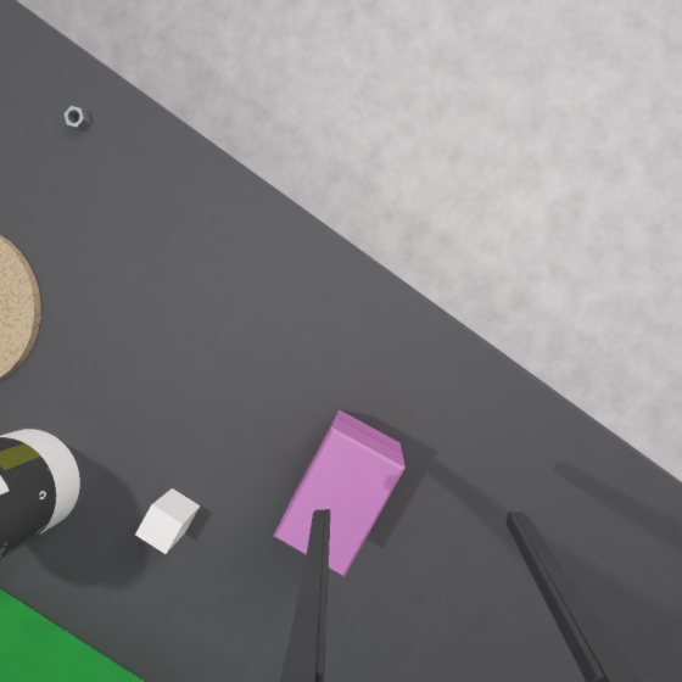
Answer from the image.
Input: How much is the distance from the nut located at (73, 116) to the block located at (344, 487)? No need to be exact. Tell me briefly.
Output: Around 23 centimetres.
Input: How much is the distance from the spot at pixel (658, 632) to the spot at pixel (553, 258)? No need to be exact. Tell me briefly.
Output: Around 104 centimetres.
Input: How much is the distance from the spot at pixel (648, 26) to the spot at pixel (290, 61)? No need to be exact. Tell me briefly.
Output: Around 99 centimetres.
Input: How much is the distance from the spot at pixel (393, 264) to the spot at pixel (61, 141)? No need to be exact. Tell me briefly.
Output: Around 94 centimetres.
